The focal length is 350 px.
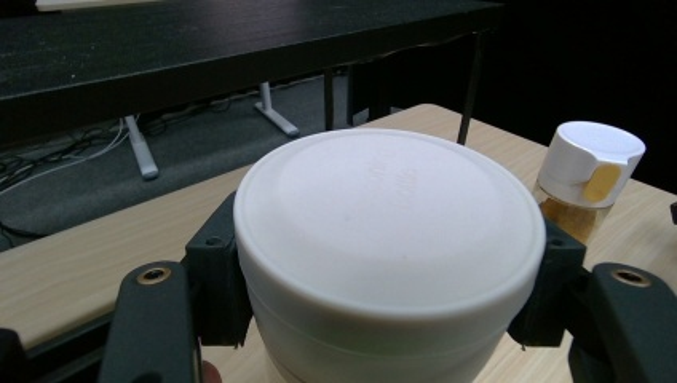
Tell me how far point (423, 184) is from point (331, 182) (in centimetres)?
2.1

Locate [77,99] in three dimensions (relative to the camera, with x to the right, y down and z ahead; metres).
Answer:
(-0.094, -0.033, 0.124)

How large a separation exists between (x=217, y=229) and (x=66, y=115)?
0.299 ft

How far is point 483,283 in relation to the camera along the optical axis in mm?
58

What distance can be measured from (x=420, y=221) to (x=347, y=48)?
151 mm

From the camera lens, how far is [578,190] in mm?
273

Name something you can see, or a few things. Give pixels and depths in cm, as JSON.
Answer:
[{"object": "white flip cap", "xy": [591, 179], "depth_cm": 26.0}, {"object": "round white lid", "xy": [391, 232], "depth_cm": 6.5}]

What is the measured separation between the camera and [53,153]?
175.5 centimetres

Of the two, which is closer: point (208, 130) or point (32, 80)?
point (32, 80)

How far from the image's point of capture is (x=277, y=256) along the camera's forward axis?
0.06 m

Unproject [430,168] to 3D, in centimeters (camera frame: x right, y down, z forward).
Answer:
(2.2, -0.5, 8.2)

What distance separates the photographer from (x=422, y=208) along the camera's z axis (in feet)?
0.23

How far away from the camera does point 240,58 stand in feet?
0.51

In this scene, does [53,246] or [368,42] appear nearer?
[368,42]

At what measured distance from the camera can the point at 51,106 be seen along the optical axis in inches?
4.74

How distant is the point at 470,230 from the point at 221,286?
2.09 inches

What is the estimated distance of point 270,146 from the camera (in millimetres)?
1830

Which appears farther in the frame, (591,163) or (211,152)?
(211,152)
